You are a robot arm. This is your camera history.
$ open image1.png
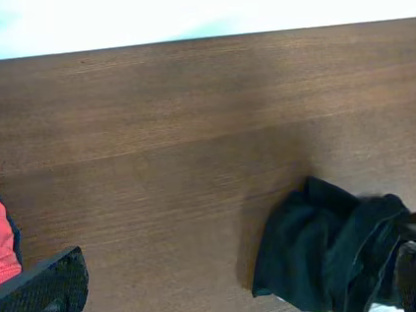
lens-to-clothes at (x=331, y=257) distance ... 38 cm
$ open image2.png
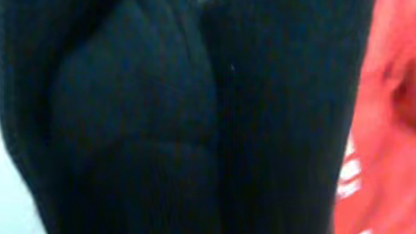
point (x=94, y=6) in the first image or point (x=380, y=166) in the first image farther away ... point (x=380, y=166) in the first image
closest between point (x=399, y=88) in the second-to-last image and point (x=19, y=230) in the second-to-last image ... point (x=19, y=230) in the second-to-last image
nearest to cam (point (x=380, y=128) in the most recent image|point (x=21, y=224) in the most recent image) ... point (x=380, y=128) in the most recent image
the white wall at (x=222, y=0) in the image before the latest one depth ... 39 cm
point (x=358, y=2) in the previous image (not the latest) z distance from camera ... 44 cm
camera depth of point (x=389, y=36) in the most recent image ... 24 cm
